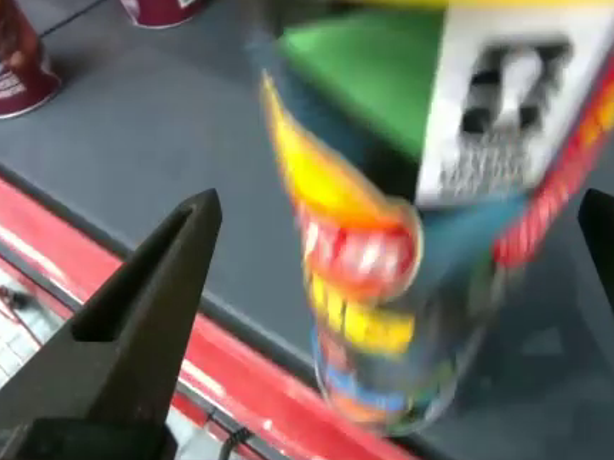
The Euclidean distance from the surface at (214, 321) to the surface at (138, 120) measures 0.16 m.
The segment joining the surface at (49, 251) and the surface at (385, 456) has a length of 0.23 m.
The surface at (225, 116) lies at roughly 0.32 m from the camera.
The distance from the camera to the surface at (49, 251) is 0.30 m.
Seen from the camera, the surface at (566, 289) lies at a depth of 0.23 m.
